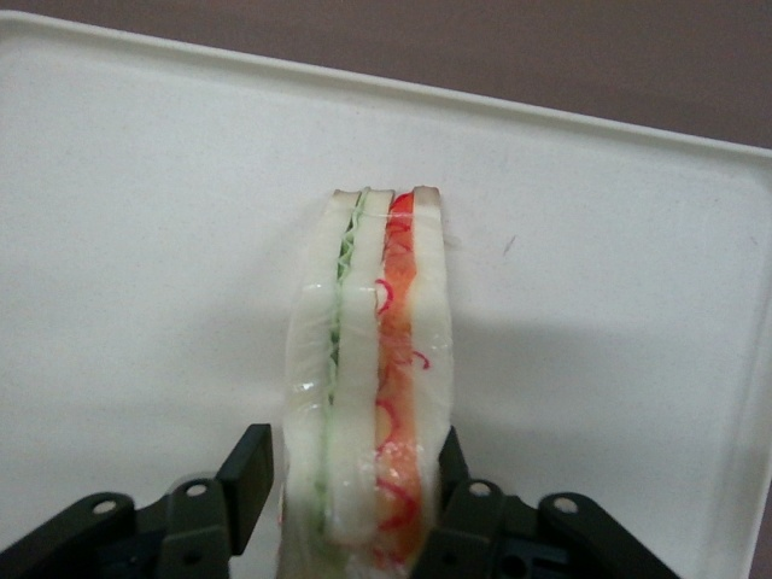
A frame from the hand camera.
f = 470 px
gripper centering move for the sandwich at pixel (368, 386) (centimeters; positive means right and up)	(1, 3)
